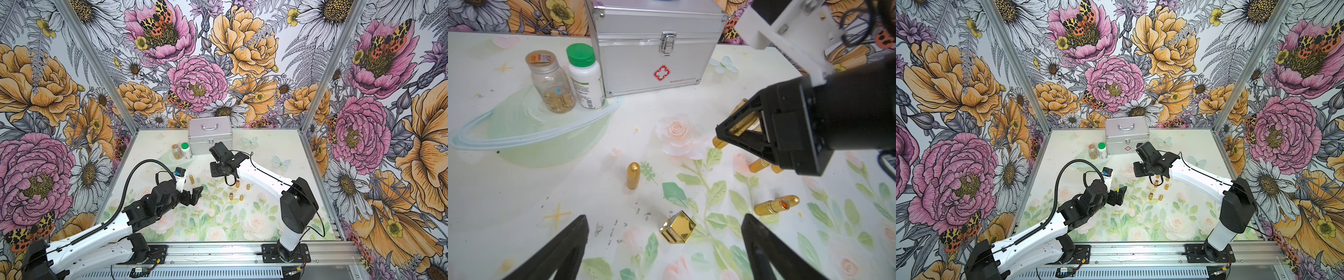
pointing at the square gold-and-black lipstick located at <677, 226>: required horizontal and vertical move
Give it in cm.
Right: 1.1 cm / down: 7.9 cm
